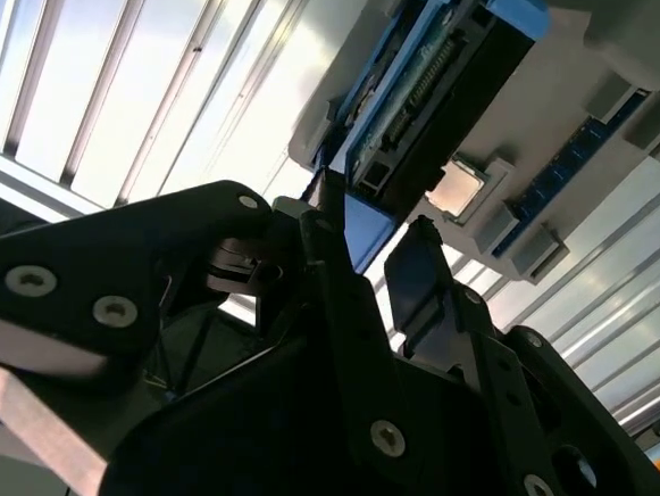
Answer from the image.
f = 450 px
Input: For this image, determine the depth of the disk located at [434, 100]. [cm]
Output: 13.6cm.
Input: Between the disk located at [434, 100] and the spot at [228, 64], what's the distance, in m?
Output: Approximately 0.187m.
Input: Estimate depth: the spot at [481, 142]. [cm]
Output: About 29.0cm.
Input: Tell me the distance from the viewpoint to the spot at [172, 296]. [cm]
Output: 9.6cm from the camera.
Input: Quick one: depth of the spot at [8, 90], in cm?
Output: I'd estimate 29.6cm.
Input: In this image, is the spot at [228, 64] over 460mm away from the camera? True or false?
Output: false
